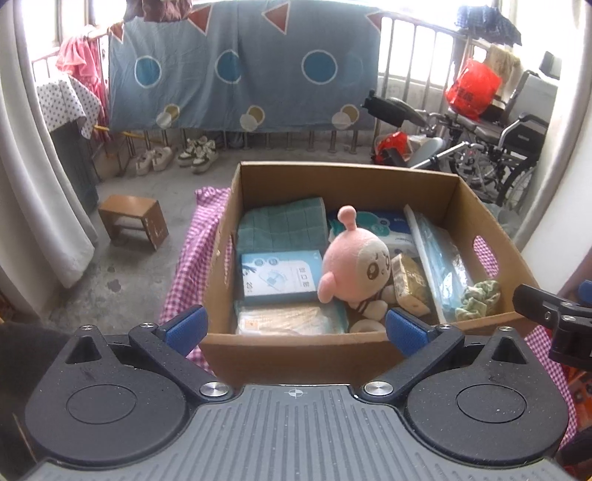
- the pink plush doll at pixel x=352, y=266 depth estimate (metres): 0.306
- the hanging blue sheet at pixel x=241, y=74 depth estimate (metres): 1.402
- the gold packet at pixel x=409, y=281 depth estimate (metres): 0.327
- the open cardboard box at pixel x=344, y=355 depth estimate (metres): 0.210
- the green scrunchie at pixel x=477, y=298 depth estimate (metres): 0.296
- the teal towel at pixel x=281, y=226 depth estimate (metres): 0.408
